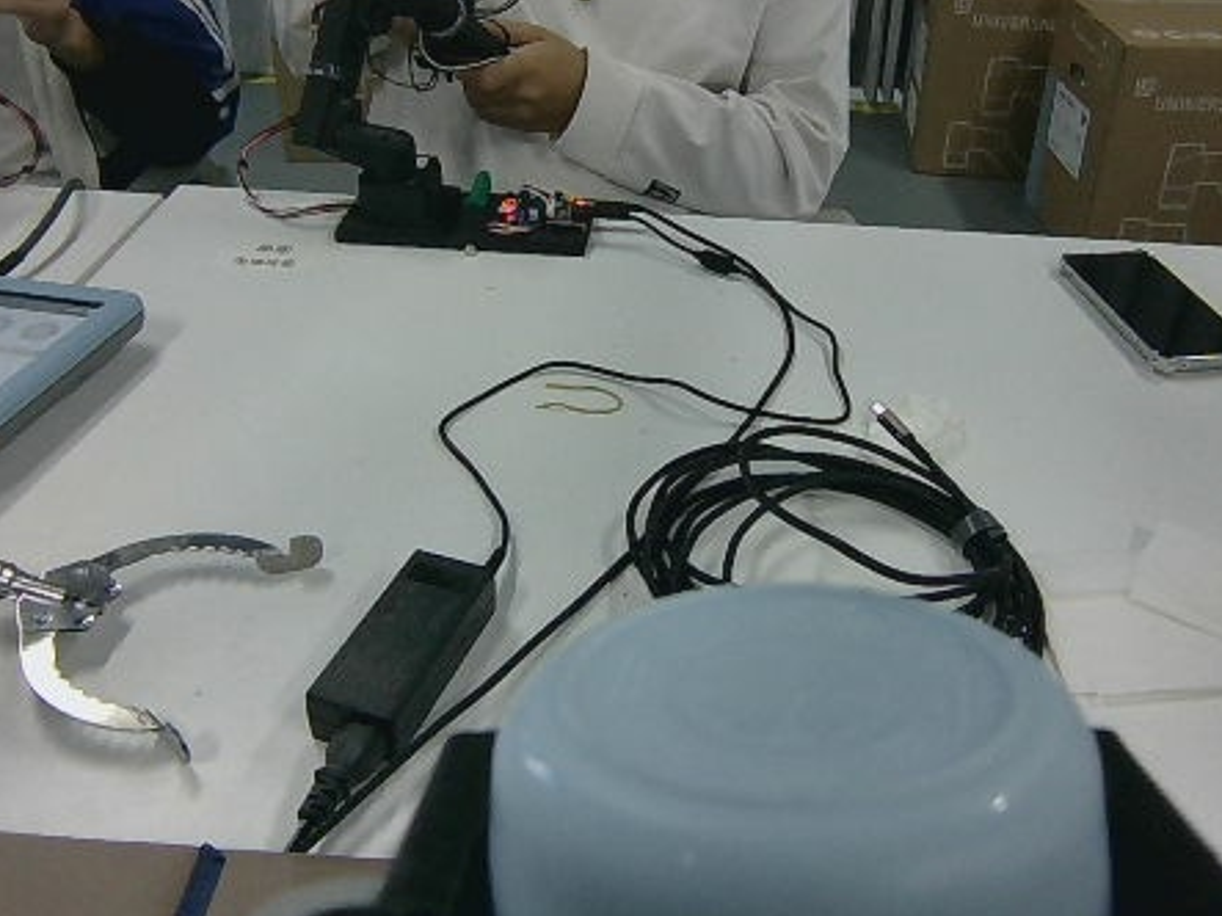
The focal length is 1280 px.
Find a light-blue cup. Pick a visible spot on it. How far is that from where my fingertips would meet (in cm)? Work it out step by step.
Where the fingertips would meet: pixel (778, 790), depth ~ 16.0 cm
Light-blue cup: pixel (768, 784), depth ~ 11.1 cm
Forward = object depth - fingertip depth = 11.1 - 16.0 = -4.9 cm
Right of the fingertips ~ -0.4 cm
Down from the fingertips ~ -1.8 cm
Total distance = sqrt(forward**2 + right**2 + down**2) = sqrt((-4.9)**2 + (-0.4)**2 + (-1.8)**2) = 5.2 cm
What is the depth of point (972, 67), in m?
2.848
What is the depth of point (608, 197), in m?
1.258
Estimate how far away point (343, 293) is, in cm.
93.8
